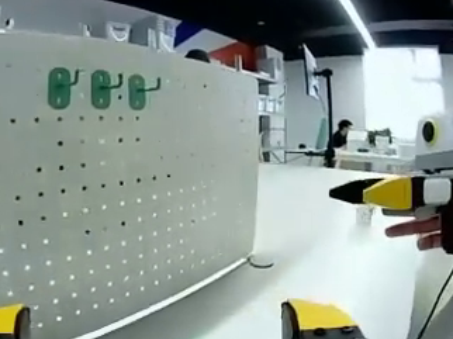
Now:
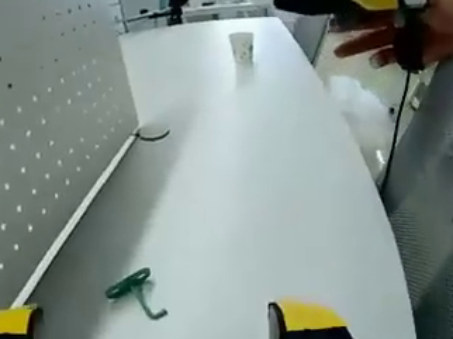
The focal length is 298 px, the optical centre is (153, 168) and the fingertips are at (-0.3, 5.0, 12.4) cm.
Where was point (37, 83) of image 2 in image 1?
[186, 198]
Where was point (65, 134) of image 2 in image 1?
[193, 239]
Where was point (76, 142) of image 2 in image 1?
[199, 247]
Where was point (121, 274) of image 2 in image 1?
out of view
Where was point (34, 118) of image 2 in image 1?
[176, 221]
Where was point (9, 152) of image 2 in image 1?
[151, 235]
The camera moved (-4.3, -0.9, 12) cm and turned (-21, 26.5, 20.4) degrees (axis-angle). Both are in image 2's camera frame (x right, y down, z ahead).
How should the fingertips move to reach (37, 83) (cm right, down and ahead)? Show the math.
Same point in image 1: (186, 198)
Lens distortion: too large to triangulate
Depth by eye ≈ 27.8 cm
Right of the camera ≈ -11.8 cm
Down from the camera ≈ -8.7 cm
From the fingertips = (right, down, depth) − fingertips = (-11.8, -8.7, 27.8) − (-0.3, 5.0, 12.4) = (-11.5, -13.7, 15.4) cm
Between the fingers? no
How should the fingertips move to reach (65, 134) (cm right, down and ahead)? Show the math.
Same point in image 1: (193, 239)
Lens distortion: small
With the camera's turn undone = (193, 239) rotated by (21, -26.5, -20.4) degrees = (56, 136)
Shift in x = 56 − 65 = -9 px, too small to triangulate
Depth by eye ≈ 32.8 cm
Right of the camera ≈ -10.0 cm
Down from the camera ≈ -3.9 cm
From the fingertips = (right, down, depth) − fingertips = (-10.0, -3.9, 32.8) − (-0.3, 5.0, 12.4) = (-9.7, -8.9, 20.4) cm
Between the fingers? no
